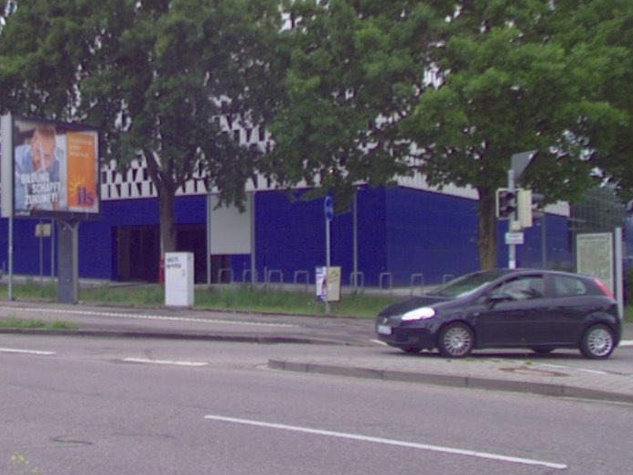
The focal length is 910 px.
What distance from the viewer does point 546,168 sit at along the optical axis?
26.6m

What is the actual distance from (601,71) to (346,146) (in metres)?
10.2

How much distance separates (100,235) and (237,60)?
81.3 ft

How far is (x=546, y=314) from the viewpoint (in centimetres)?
1571

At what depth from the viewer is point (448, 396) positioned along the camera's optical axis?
31.9 ft

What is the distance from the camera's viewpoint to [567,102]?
23898 mm

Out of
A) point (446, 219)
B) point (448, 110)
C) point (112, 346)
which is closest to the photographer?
point (112, 346)

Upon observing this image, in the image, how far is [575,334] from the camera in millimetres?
15913

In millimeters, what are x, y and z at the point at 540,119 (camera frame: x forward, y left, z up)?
(27026, -5968, 3173)

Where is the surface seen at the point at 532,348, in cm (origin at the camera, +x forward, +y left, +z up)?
(1576, -337, -173)

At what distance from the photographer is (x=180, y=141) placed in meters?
31.6

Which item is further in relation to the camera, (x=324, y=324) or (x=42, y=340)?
(x=324, y=324)

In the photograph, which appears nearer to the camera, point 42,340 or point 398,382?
point 398,382

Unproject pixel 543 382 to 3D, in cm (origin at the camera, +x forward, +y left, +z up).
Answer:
(1033, -232, -148)

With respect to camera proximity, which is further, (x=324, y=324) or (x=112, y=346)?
(x=324, y=324)

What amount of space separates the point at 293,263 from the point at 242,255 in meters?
7.02

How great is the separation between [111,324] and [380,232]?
24380 mm

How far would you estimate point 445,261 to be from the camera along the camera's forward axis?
168 feet

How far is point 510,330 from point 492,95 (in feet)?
30.4

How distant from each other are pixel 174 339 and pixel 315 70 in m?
11.3

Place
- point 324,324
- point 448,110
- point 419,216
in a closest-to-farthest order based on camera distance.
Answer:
point 324,324 → point 448,110 → point 419,216

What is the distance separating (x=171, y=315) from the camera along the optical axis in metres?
23.2

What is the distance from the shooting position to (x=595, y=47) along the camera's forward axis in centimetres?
2421
